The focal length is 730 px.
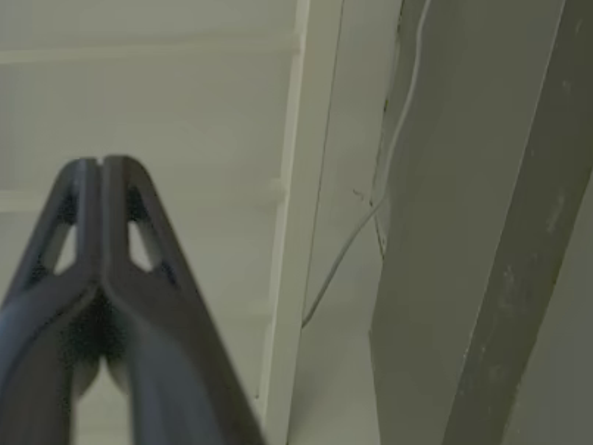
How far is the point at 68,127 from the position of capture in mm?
1027

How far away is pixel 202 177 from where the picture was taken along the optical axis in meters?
1.10

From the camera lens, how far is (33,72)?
0.96 metres

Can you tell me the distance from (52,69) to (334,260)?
20.10 inches

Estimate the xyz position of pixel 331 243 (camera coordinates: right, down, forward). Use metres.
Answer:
(0.049, 0.031, 1.157)

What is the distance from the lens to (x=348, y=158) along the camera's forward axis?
41.59 inches

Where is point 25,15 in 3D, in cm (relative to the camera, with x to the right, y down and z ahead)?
(-35.4, -27.6, 89.8)

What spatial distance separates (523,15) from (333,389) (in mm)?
693

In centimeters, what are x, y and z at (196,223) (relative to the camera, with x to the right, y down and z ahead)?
(-14.8, 0.4, 111.1)

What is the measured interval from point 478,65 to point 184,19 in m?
0.39

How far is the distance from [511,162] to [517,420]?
0.952 feet

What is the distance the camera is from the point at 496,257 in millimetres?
904

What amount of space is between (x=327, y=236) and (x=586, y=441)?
45.5 centimetres

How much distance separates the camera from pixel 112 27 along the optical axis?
3.046 ft

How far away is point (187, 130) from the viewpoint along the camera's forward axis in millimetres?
1060

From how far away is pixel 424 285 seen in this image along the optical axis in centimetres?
91.8

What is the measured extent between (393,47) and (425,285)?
0.913 feet

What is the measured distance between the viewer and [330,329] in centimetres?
123.9
